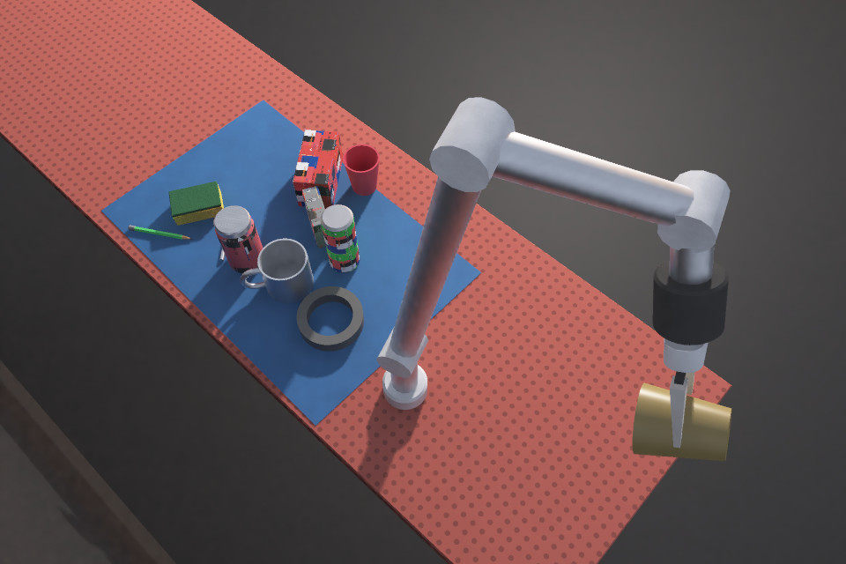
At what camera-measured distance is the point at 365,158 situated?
4.377ft

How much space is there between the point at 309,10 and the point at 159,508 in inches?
77.52

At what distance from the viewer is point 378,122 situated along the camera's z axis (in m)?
2.604

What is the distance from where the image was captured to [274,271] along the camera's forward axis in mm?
1264

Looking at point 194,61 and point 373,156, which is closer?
point 373,156

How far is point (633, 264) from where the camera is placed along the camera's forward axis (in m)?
2.293

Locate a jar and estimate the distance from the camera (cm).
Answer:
(238, 238), 117.8 cm

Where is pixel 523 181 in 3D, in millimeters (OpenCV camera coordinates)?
(85, -86, 621)

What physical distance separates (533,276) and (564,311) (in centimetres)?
8.4

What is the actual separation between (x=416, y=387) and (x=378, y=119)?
167.3 cm

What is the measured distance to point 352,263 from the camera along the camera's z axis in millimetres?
1243

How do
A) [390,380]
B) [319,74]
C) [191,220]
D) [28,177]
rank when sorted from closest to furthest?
[390,380], [191,220], [28,177], [319,74]

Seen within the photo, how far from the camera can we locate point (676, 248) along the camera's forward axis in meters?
0.704

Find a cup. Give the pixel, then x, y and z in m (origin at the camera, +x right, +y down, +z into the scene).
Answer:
(696, 429), at (0.302, 0.163, 0.807)

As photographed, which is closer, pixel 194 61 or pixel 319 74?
pixel 194 61

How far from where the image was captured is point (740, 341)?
2155mm

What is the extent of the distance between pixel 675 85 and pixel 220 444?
2.010m

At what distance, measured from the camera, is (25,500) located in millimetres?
1006

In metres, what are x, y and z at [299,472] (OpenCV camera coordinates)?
(-0.333, 0.513, 1.963)
